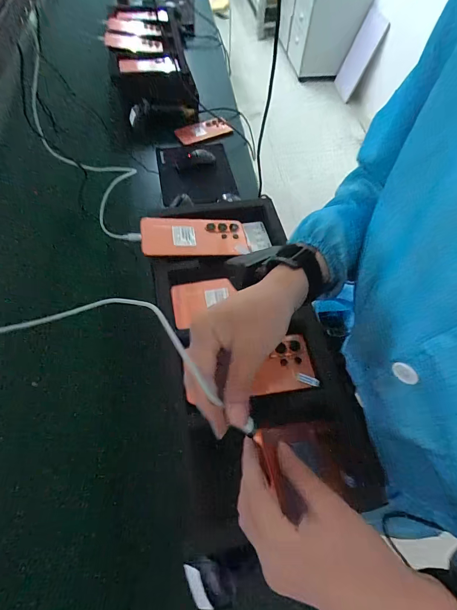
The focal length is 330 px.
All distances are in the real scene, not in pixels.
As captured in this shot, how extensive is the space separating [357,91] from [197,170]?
1.994 m

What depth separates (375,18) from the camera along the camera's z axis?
202.0 cm

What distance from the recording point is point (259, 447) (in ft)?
0.896

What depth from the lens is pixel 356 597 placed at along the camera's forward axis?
0.209 metres

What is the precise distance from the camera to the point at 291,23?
2199 mm

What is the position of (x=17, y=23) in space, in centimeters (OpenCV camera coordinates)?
(-30.8, -41.0, 47.8)

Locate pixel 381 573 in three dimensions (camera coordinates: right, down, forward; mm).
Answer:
(100, 175, 213)

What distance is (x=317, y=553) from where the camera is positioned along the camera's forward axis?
218 mm

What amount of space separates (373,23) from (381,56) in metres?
0.196

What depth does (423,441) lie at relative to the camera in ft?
0.856

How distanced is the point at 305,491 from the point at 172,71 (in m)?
1.041

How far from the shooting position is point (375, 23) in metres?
2.064

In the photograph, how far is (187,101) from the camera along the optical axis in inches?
37.08

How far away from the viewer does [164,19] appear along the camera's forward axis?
1.086 meters

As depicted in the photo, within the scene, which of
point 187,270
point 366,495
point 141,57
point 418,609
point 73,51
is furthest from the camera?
point 141,57

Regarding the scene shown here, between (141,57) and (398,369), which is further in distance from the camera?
(141,57)

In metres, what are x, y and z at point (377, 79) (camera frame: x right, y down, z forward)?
(1.052, -1.591, 2.312)

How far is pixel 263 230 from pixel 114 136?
24.76 inches

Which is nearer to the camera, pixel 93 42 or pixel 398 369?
pixel 398 369

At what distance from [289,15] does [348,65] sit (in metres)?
0.498

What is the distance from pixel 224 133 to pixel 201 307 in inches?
27.20

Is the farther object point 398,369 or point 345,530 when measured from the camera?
point 398,369

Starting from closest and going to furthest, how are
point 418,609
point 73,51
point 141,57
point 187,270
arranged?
point 418,609
point 187,270
point 73,51
point 141,57
